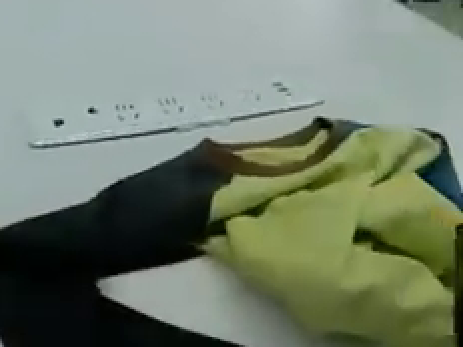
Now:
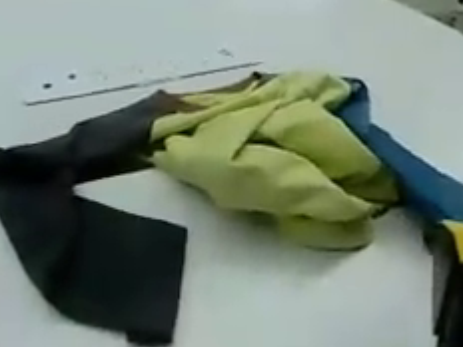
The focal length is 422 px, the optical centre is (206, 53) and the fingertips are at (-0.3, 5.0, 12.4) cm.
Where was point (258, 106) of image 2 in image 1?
[349, 181]
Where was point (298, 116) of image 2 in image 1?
[404, 200]
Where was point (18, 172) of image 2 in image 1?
[23, 263]
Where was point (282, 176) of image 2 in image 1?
[402, 295]
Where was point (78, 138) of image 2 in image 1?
[107, 211]
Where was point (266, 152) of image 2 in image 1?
[380, 260]
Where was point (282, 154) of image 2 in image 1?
[397, 261]
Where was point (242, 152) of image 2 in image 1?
[352, 261]
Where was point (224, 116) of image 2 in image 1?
[308, 195]
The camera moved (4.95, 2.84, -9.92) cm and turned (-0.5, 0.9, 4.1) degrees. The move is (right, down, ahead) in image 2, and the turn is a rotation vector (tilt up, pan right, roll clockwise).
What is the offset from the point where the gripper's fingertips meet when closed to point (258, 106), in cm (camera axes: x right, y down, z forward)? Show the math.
In image 1: (349, 181)
Lens distortion: too large to triangulate
Depth: about 35.1 cm
Right of the camera = (x - centre x) * depth / focal length = (258 - 206) * 35.1 / 422 = 4.3 cm
Down from the camera = (y - centre y) * depth / focal length = (106 - 53) * 35.1 / 422 = 4.4 cm
From the fingertips = (right, down, depth) - fingertips = (4.3, 4.4, 35.1) - (-0.3, 5.0, 12.4) = (4.6, -0.6, 22.7) cm
Is that point where the fingertips would close? no
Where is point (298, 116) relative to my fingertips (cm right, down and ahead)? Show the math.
In image 1: (404, 200)
Lens distortion: too large to triangulate
Depth: about 32.4 cm
Right of the camera: about 7.2 cm
Down from the camera: about 5.0 cm
From the fingertips = (right, down, depth) - fingertips = (7.2, 5.0, 32.4) - (-0.3, 5.0, 12.4) = (7.5, 0.0, 20.0) cm
Is that point where the fingertips would close? no
